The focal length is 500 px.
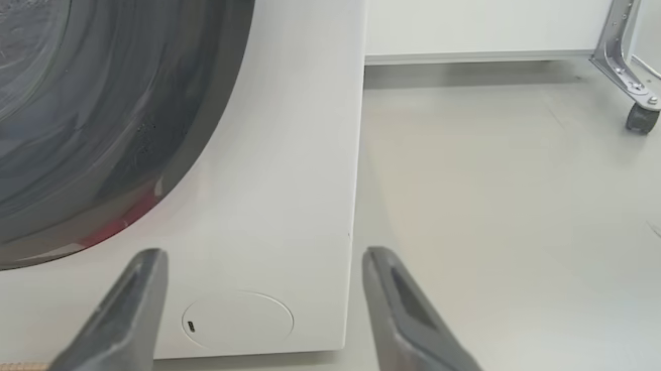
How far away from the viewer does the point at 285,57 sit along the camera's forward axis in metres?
0.336

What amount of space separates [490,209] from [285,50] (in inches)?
21.22

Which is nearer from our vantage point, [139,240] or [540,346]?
[139,240]

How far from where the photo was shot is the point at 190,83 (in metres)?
0.309

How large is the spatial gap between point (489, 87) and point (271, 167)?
2.774 feet

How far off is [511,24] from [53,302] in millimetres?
909

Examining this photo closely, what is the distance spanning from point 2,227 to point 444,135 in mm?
770

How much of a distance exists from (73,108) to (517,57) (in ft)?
3.016

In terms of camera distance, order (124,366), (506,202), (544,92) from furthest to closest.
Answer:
(544,92), (506,202), (124,366)

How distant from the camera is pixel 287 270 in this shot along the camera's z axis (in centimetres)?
45.3

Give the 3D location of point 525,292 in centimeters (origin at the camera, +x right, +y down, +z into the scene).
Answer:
(24.7, 13.8, 64.4)

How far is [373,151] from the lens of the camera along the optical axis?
2.993 ft

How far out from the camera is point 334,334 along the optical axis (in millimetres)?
524

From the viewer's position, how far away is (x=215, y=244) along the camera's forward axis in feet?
1.387

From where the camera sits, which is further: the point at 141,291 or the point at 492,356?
the point at 492,356

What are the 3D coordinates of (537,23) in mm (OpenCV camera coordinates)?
(382, -297, 1002)

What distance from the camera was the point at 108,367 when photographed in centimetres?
7.3

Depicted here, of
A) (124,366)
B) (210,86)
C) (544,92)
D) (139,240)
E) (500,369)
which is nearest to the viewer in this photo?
(124,366)

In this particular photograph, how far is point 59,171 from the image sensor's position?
1.083 feet

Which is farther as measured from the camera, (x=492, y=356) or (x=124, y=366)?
(x=492, y=356)

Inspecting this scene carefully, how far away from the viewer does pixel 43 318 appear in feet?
1.479

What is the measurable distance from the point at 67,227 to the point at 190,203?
0.308 feet

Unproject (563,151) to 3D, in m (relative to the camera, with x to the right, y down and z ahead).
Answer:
(0.400, -0.055, 0.907)
